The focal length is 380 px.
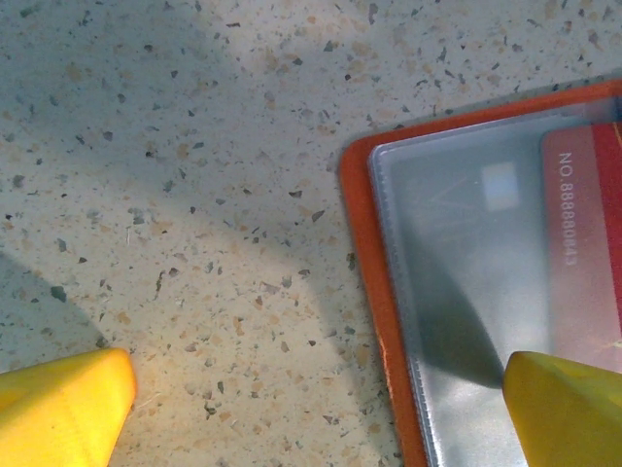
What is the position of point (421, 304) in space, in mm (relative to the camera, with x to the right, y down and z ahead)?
(28, 18, 98)

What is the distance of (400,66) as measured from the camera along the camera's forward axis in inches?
3.74

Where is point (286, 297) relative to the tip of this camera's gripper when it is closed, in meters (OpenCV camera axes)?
(-0.008, -0.018, 0.003)

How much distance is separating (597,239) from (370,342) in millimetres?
66

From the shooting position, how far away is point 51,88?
9.0 centimetres

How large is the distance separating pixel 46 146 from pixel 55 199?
1.3 cm

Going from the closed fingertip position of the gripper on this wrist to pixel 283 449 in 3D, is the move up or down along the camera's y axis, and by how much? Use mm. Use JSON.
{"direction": "down", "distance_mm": 22}

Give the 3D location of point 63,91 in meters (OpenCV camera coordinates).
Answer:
(-0.060, -0.034, 0.091)

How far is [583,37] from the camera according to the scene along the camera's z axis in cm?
9.7

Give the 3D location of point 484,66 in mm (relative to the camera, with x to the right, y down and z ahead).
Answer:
(44, -43, 96)

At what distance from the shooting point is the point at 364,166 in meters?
0.095

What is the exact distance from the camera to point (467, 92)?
0.096 m

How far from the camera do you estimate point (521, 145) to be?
0.320 ft

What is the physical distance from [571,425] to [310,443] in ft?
0.195

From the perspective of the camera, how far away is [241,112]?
0.306ft

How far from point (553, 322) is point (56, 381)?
0.116m

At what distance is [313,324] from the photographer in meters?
0.097

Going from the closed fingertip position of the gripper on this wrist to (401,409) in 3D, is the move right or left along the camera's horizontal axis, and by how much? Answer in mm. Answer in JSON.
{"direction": "right", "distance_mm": 23}

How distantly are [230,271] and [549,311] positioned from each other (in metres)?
0.084

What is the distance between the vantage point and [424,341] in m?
0.098

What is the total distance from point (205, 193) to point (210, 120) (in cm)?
1.8

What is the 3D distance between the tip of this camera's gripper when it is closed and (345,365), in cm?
0.9
